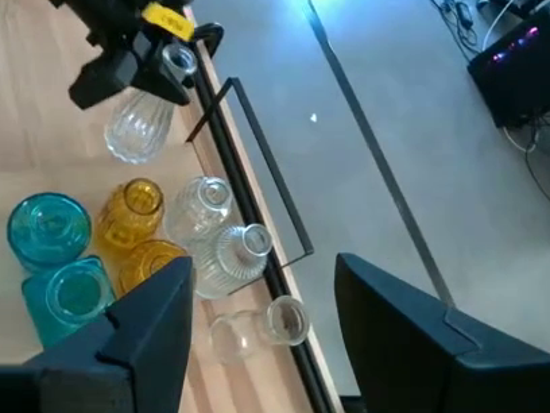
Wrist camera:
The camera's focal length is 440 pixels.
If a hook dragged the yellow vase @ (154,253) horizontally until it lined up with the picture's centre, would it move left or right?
Right
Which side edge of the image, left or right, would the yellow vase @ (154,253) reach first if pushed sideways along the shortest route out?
Left
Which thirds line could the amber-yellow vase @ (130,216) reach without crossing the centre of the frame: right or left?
Left
